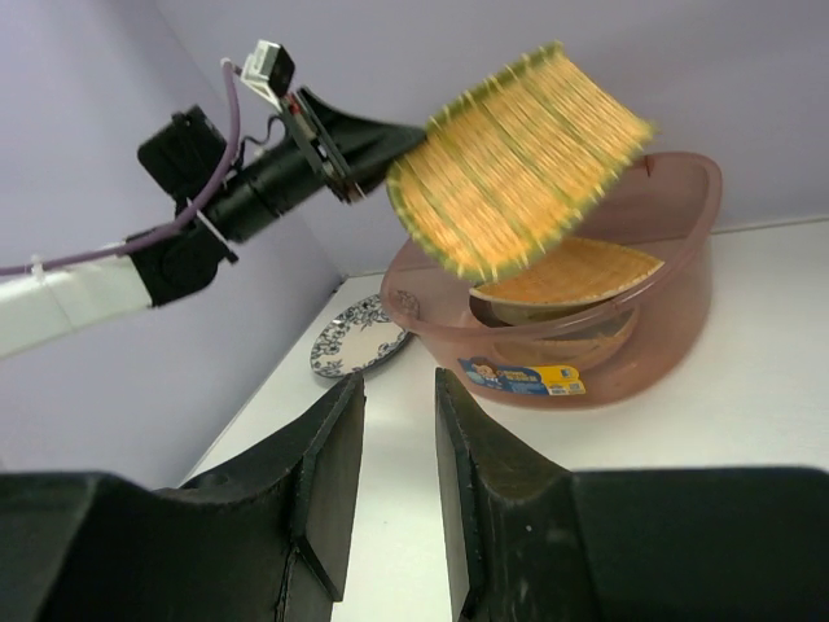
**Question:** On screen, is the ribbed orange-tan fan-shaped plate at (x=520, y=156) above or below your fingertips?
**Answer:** Above

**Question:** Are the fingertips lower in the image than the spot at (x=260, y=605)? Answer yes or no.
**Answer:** No

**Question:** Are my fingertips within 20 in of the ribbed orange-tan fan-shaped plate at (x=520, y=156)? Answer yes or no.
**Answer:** Yes

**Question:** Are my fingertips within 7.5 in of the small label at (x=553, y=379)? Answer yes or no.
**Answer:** No

